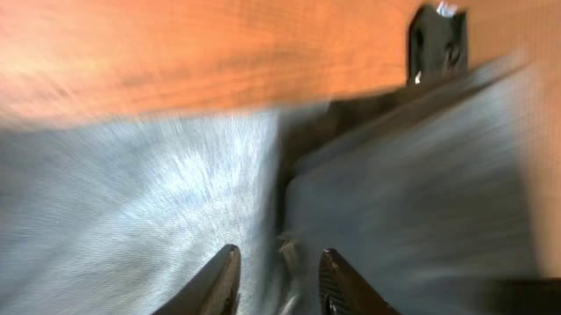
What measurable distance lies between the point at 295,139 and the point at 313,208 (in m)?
0.06

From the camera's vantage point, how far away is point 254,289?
0.586 ft

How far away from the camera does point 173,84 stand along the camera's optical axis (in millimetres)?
141

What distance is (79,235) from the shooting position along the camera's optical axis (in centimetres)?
10.9

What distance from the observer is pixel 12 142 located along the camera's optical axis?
0.10 metres

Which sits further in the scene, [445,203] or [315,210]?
[315,210]

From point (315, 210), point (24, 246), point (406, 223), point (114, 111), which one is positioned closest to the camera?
point (24, 246)

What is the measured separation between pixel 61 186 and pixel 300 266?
0.484 ft

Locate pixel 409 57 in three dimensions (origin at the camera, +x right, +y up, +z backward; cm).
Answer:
(19.7, 15.2, -43.2)

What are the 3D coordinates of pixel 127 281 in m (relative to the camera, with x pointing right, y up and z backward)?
(-0.066, -0.053, -0.122)

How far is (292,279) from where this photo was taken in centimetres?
20.5

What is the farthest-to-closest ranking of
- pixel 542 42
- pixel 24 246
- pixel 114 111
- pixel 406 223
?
pixel 542 42 > pixel 406 223 > pixel 114 111 > pixel 24 246

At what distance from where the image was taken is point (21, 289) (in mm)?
97

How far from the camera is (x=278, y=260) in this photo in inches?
7.75

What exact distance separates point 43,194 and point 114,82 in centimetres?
5.1

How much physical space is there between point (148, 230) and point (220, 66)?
0.313 feet

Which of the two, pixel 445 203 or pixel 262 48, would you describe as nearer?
pixel 445 203

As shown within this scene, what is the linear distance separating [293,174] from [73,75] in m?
0.14

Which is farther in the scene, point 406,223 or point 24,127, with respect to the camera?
point 406,223

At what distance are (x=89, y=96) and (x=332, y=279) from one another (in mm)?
113

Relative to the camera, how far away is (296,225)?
19.5 centimetres

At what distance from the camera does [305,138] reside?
8.76 inches

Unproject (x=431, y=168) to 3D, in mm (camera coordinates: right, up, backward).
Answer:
(76, -6, -144)
